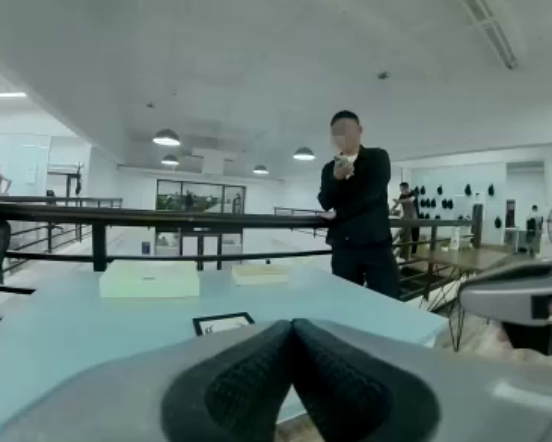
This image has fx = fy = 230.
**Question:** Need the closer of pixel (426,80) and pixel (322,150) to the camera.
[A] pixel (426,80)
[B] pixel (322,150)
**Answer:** A

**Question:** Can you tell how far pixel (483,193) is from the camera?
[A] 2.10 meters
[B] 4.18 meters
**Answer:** B

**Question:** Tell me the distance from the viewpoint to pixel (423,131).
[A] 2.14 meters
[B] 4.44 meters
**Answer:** B

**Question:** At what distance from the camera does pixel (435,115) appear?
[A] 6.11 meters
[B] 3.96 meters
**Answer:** B

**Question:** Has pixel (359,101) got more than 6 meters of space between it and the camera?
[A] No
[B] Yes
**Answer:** A

